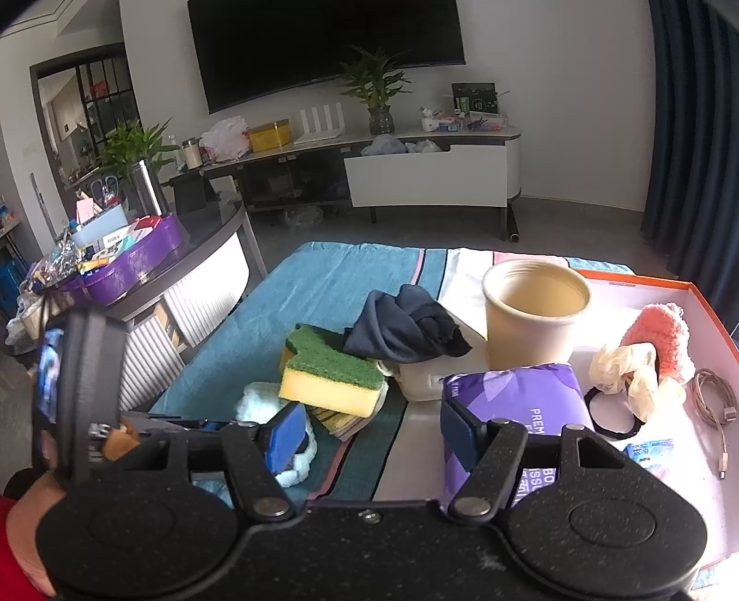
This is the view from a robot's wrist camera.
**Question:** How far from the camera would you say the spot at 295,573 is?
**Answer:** Around 1.6 in.

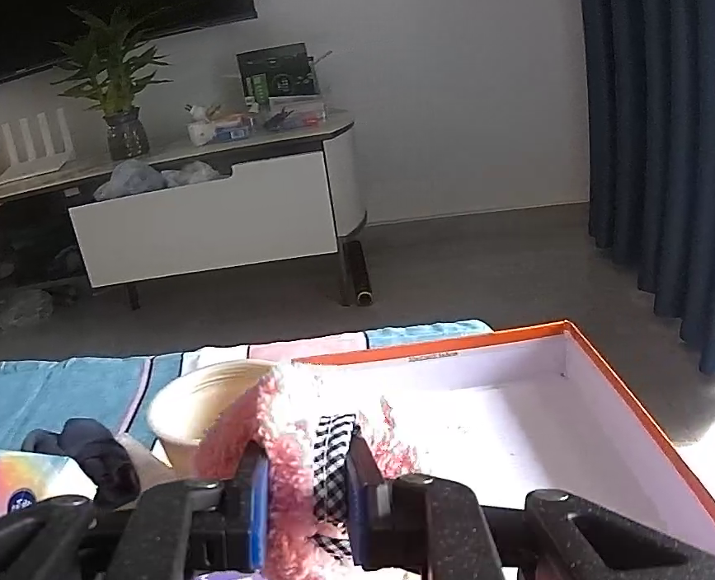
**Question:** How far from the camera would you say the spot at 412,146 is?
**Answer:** Around 66.9 in.

